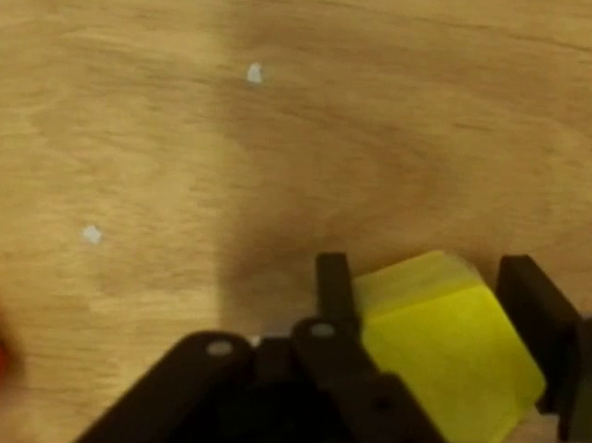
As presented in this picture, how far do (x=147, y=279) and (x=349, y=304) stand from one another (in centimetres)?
5.9

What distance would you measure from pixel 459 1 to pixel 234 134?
6.1cm

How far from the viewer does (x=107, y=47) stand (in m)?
0.163

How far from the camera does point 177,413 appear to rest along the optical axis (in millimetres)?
99

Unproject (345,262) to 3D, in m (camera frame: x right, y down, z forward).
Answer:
(0.012, 0.010, 0.157)

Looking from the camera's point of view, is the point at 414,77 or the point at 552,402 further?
the point at 414,77

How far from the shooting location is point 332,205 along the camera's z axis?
16.5 centimetres

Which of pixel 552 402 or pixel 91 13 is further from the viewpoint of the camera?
pixel 91 13

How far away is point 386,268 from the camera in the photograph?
162 millimetres

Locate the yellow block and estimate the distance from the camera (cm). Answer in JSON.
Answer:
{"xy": [453, 357], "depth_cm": 13.5}

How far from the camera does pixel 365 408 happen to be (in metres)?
0.093

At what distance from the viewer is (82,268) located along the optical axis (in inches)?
6.74

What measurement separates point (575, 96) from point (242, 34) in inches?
3.14

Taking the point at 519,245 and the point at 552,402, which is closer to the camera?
the point at 552,402

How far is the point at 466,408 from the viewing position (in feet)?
0.436

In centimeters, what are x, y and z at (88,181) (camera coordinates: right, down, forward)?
(-5.1, -1.0, 16.8)

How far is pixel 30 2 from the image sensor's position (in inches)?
6.43

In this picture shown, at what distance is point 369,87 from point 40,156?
0.082 metres
